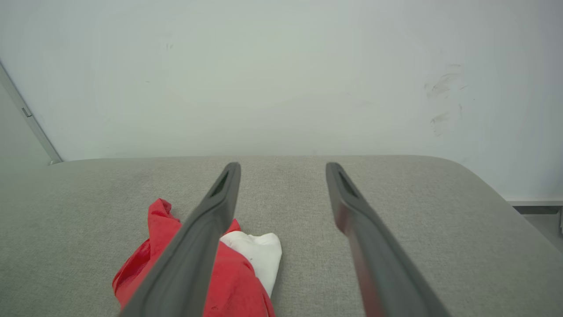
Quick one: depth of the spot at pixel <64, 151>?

Depth: 84.1 cm.

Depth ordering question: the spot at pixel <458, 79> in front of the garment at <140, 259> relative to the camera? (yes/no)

No

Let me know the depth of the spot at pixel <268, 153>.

I'd estimate 72.0 cm.

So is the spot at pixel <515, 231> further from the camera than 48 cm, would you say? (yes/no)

No

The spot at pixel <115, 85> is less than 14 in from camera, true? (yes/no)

No

